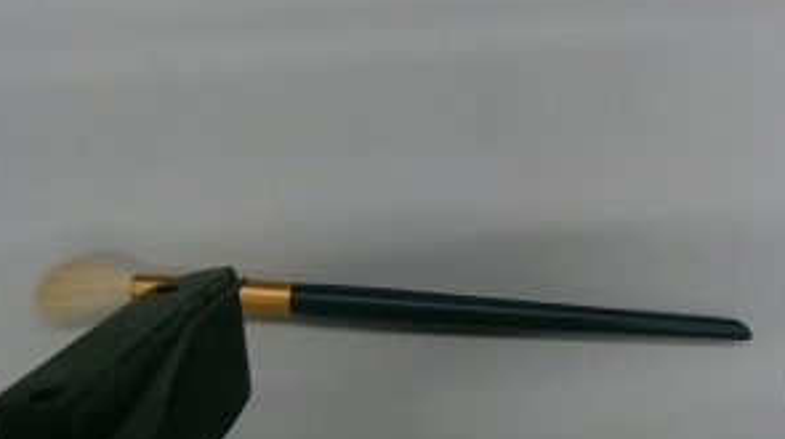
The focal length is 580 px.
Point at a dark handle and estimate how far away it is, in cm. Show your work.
Location: (349, 301)
Endpoints: (291, 297), (750, 335)
Apparent span = sqrt((750 - 291)**2 + (335 - 297)**2) = 461 px
True span ~ 11.2 cm
Depth = focal length * true span / apparent span = 580 * 11.2 / 461 = 14.1 cm
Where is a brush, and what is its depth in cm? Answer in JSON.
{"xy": [86, 286], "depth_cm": 13.3}
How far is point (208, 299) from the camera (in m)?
0.080
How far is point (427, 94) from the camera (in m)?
0.148
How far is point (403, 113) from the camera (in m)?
0.147
